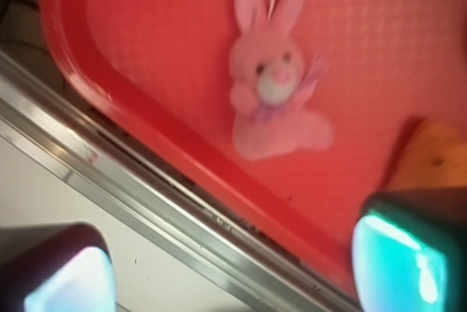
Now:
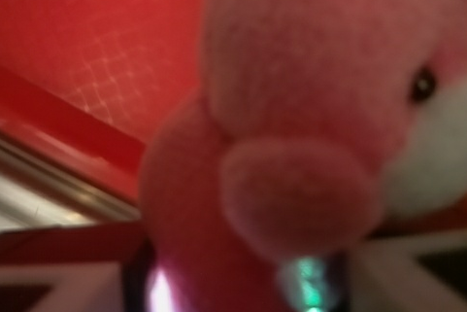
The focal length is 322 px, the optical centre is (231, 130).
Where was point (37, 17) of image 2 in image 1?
[171, 38]
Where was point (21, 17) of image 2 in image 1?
[156, 34]
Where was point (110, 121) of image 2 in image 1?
[205, 133]
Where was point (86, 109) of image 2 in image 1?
[188, 119]
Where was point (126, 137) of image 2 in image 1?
[215, 148]
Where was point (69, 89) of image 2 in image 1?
[179, 101]
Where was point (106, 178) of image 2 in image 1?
[194, 178]
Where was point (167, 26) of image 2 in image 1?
hidden
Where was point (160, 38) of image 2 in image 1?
hidden
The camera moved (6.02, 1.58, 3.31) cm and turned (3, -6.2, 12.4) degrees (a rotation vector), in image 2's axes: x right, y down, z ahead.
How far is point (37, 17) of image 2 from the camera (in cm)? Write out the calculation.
Match in image 1: (171, 38)
Lens distortion: too large to triangulate
Depth by eye ≈ 12.9 cm
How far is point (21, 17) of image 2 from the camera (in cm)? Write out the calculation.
Match in image 1: (156, 34)
Lens distortion: too large to triangulate
Depth by eye ≈ 12.9 cm
